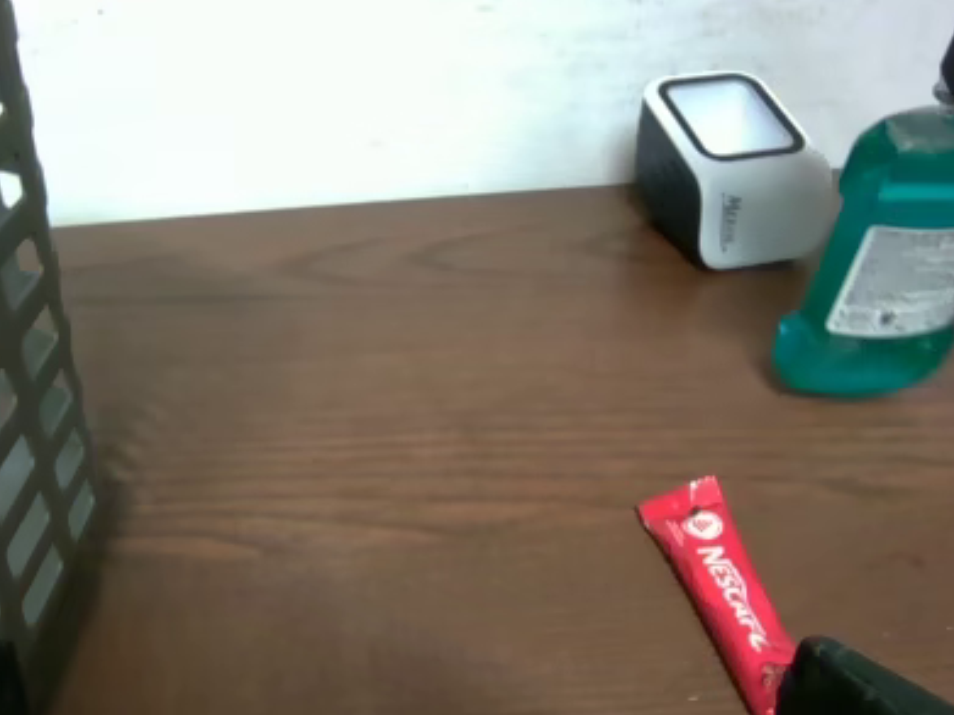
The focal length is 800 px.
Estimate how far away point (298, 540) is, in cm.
32.9
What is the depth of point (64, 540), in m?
0.266
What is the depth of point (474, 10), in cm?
52.6
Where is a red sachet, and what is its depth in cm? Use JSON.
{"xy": [686, 518], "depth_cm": 31.3}
